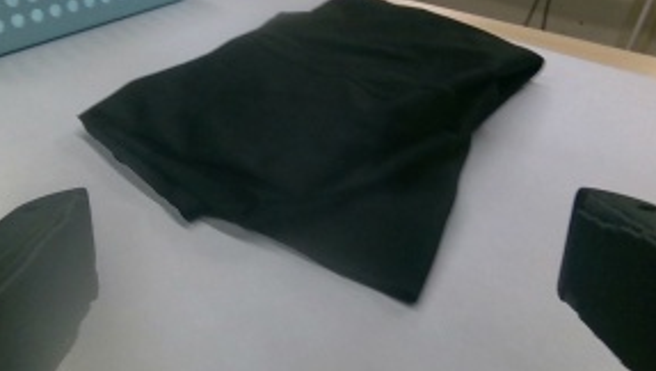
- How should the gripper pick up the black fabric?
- Pinch it gently at an edge or corner.
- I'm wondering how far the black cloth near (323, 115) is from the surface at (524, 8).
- 1.325 m
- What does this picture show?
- A piece of black fabric lies on a white surface between two dark gripper fingers, with part of a light blue perforated object in the top left corner.
